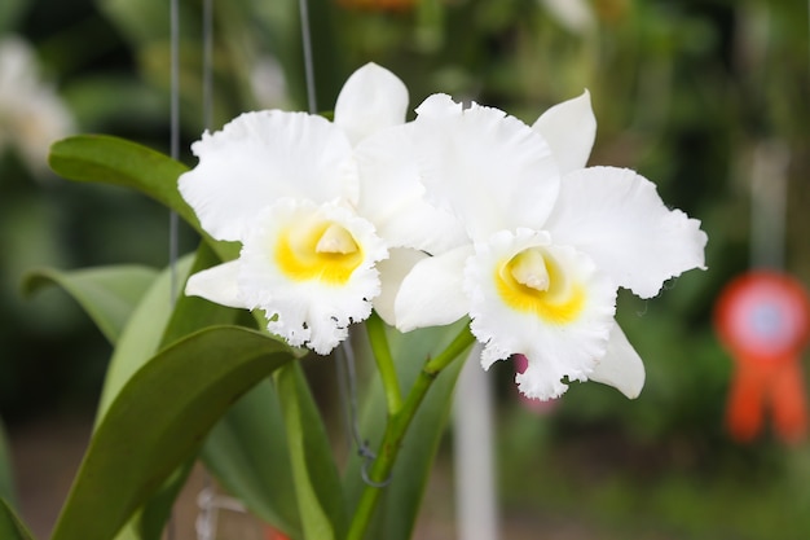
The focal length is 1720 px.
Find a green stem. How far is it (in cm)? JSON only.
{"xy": [384, 363], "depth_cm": 70.1}
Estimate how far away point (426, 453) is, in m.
0.782
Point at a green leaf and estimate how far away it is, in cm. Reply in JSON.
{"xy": [130, 174], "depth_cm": 71.9}
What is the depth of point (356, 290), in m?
0.646
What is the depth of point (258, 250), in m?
0.655
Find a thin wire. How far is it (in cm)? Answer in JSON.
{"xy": [352, 411], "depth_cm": 76.8}
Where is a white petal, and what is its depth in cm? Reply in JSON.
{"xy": [265, 168], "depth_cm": 67.6}
